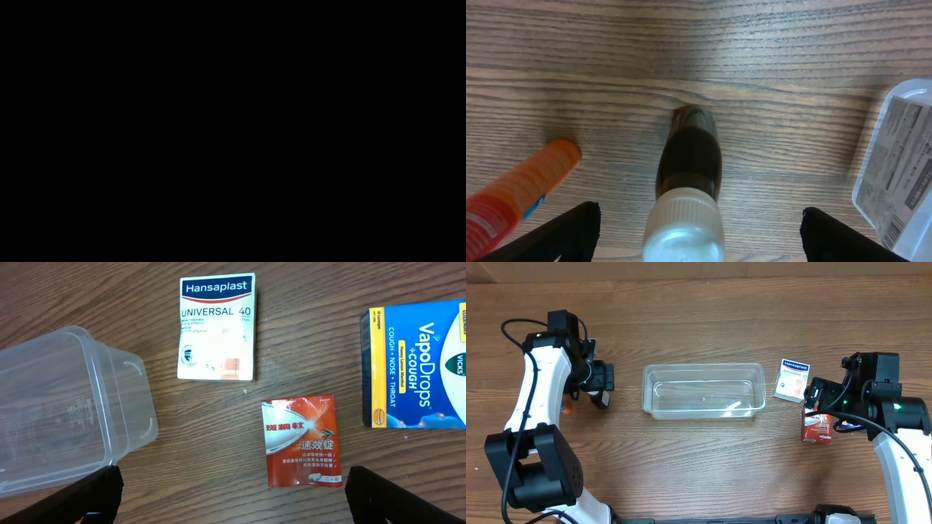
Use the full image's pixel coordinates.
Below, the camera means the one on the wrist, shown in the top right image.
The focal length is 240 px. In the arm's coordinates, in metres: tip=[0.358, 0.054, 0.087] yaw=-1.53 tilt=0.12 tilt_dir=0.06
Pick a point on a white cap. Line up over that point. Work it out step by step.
White cap: pixel (684, 224)
Going straight down, the gripper lands at: (697, 215)
Error right in the image ≈ -0.005 m
Error up in the image ≈ 0.006 m (measured parallel to the ground, though from here the point appears below the landing spot)
Image right, in the arm's axes = (cos(yaw), sin(yaw)) = (cos(-1.53), sin(-1.53)) = (0.041, -0.999)
Image up, in the arm's axes = (-sin(yaw), cos(yaw)) = (0.999, 0.041)
Move = error right * image right + error up * image up = -0.005 * (0.041, -0.999) + 0.006 * (0.999, 0.041) = (0.006, 0.005) m
Goal = tip + move = (0.358, 0.054) + (0.006, 0.005) = (0.364, 0.059) m
Length of the move = sqrt(0.006^2 + 0.005^2) = 0.008 m
Lined up before moving (within 0.02 m)? 0.008 < 0.02, so yes
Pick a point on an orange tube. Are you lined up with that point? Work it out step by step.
Orange tube: pixel (517, 192)
Going straight down, the gripper lands at: (697, 215)
Error right in the image ≈ -0.098 m
Error up in the image ≈ -0.010 m (measured parallel to the ground, though from here the point appears above the landing spot)
Image right, in the arm's axes = (cos(yaw), sin(yaw)) = (cos(-1.53), sin(-1.53)) = (0.041, -0.999)
Image up, in the arm's axes = (-sin(yaw), cos(yaw)) = (0.999, 0.041)
Move = error right * image right + error up * image up = -0.098 * (0.041, -0.999) + (-0.010) * (0.999, 0.041) = (-0.014, 0.097) m
Goal = tip + move = (0.358, 0.054) + (-0.014, 0.097) = (0.344, 0.151) m
Length of the move = sqrt((-0.014)^2 + 0.097^2) = 0.098 m
Lined up (within 0.02 m)? 0.098 >= 0.02, so no
